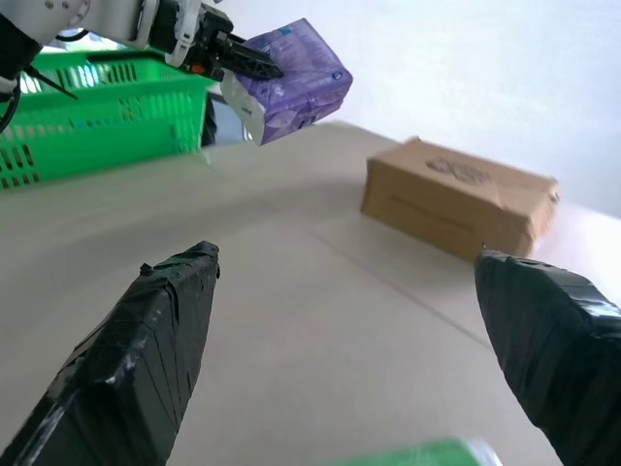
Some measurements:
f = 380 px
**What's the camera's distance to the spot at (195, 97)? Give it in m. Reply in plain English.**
0.617 m, roughly.

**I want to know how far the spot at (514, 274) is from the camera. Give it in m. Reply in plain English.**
Estimated at 0.081 m.

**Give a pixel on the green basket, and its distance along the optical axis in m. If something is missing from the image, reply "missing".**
(92, 117), 0.537 m

